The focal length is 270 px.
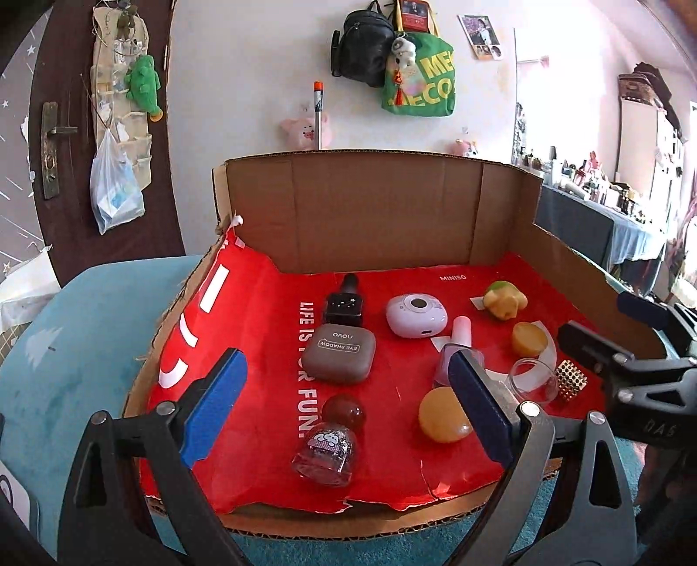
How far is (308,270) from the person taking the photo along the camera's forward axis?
1.006ft

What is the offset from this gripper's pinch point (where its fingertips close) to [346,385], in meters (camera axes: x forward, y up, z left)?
(0.046, -0.040, 0.000)

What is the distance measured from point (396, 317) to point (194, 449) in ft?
0.579

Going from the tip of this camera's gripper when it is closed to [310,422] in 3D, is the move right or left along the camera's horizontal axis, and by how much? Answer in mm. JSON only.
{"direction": "left", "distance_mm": 22}

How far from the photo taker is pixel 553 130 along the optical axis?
1084mm

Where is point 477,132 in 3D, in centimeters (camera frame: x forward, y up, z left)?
(108.8, 72.8, -65.8)

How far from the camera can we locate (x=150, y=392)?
99 millimetres

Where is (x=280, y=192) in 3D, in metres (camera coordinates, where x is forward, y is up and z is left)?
(0.258, 0.087, 0.066)

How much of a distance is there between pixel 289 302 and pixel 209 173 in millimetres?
1102

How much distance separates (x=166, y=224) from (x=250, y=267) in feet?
3.581

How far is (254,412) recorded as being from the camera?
0.495ft

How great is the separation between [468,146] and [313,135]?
2.344 ft

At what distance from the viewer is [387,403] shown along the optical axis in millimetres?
164

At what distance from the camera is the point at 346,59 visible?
0.785 m

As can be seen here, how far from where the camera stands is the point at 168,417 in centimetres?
6.0

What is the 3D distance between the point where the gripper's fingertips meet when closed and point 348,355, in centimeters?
5.0

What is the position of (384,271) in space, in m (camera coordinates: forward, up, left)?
(0.316, 0.008, -0.045)

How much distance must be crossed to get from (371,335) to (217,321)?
0.119 m

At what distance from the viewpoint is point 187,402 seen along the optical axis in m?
0.069

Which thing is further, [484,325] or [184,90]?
[184,90]

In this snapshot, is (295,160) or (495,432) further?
(295,160)

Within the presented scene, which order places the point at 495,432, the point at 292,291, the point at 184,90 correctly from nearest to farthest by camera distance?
the point at 495,432, the point at 292,291, the point at 184,90

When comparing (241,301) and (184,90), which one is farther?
(184,90)

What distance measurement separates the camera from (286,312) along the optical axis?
0.811 feet

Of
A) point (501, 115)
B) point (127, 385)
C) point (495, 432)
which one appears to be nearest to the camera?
point (495, 432)

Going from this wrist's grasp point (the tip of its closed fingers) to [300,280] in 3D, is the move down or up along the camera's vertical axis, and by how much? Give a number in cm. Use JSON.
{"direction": "up", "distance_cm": 3.2}

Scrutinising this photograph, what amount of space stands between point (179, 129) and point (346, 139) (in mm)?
779
